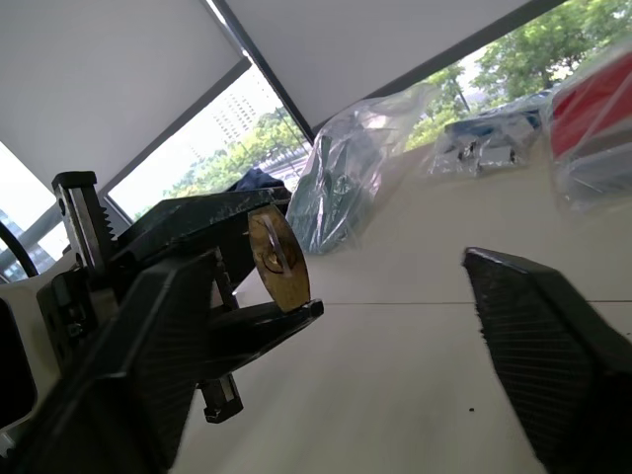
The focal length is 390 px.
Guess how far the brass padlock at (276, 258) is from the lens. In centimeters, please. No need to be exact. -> 11 cm from the camera.
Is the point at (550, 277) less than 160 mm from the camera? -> yes
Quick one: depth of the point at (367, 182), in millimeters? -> 590 mm.
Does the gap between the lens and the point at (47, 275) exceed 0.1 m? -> yes
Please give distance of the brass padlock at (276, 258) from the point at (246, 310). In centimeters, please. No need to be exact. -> It's about 3 cm.
